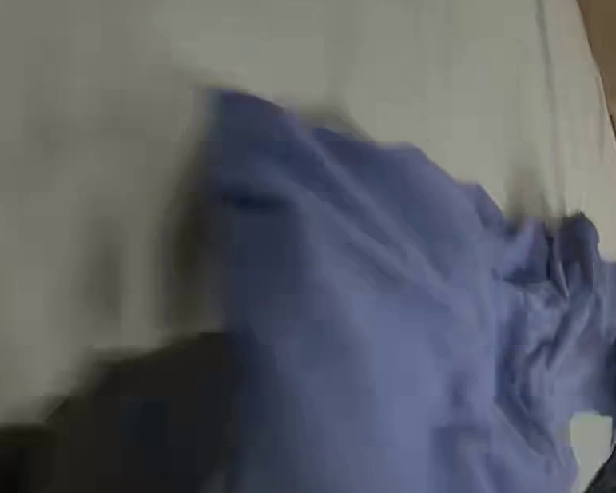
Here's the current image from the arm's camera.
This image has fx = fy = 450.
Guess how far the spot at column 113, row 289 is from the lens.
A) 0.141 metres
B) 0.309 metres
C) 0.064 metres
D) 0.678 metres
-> A
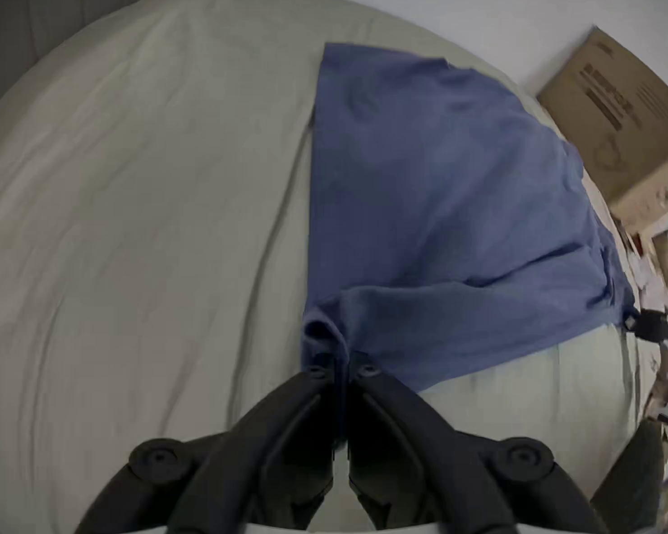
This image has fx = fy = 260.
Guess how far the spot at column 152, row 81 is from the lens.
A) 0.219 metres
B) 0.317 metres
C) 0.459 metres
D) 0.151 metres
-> D
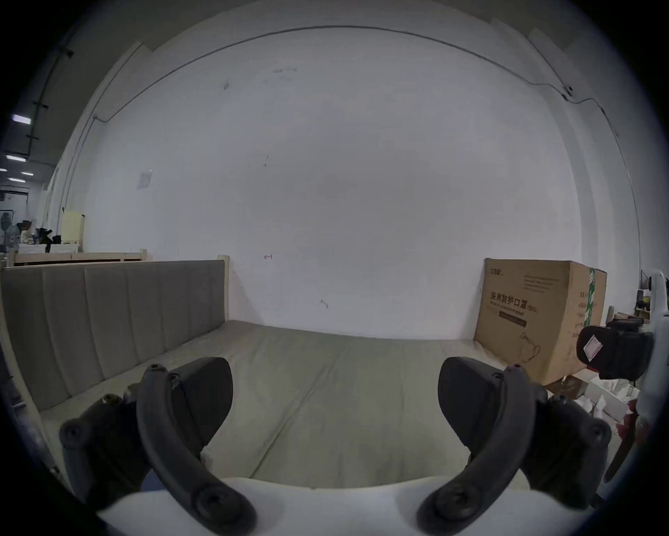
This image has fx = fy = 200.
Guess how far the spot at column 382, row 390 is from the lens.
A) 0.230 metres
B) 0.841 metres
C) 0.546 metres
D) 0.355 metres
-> C
